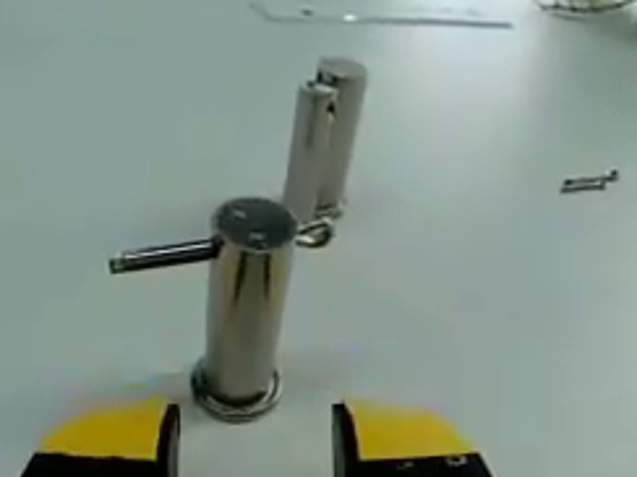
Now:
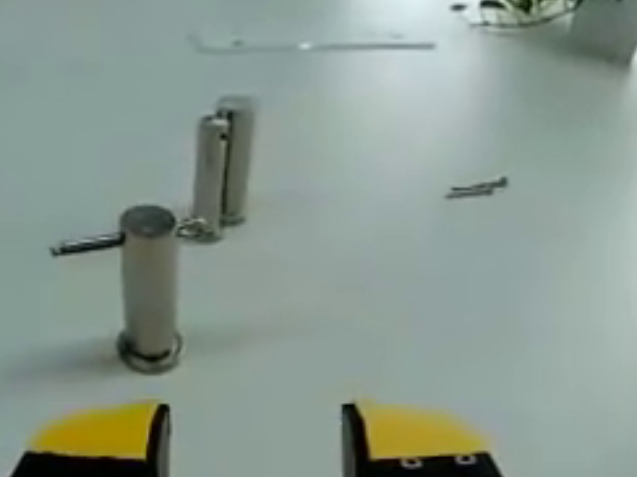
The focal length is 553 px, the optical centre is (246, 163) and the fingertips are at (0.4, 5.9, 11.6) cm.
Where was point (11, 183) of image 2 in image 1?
[49, 167]
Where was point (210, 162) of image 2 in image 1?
[310, 140]
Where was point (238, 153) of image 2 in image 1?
[341, 128]
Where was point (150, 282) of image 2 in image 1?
[249, 308]
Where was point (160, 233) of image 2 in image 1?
[273, 240]
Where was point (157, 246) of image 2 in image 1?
[267, 257]
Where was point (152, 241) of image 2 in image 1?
[260, 251]
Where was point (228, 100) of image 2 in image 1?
[330, 63]
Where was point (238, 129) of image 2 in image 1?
[344, 99]
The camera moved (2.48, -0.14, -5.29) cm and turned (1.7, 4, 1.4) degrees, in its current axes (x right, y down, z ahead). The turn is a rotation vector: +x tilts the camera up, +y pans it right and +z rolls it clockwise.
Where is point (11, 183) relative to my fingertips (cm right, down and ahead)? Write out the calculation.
Match in image 1: (49, 167)
Lens distortion: too large to triangulate
Estimated depth ≈ 29.5 cm
Right of the camera ≈ -13.4 cm
Down from the camera ≈ 1.1 cm
Offset = (right, down, depth) - fingertips = (-13.4, 1.1, 29.5) - (0.4, 5.9, 11.6) = (-13.8, -4.8, 17.9) cm
Between the fingers? no
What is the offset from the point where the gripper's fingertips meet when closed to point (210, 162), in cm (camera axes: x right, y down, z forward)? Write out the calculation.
Match in image 1: (310, 140)
Lens distortion: small
Corrected for the turn = (310, 140) rotated by (-1.7, -4, -1.4) degrees = (271, 155)
Disparity in x = 271 - 210 = 61 px
Pixels from centre = 271 - 246 = 25 px
Depth = (focal length × move right - pixels from centre × move ahead) / disparity = (553 × 2.48 - 25 × (-5.29)) / 61 = (1371.44 - (-132.25)) / 61 = 1503.69 / 61 = 24.7 cm
Right of the camera = (x - centre x) × depth / focal length = (210 - 246) × 24.7 / 553 = -1.6 cm
Down from the camera = (y - centre y) × depth / focal length = (162 - 163) × 24.7 / 553 = 0.0 cm
Offset = (right, down, depth) - fingertips = (-1.6, 0.0, 24.7) - (0.4, 5.9, 11.6) = (-2.0, -5.9, 13.1) cm
Between the fingers? no
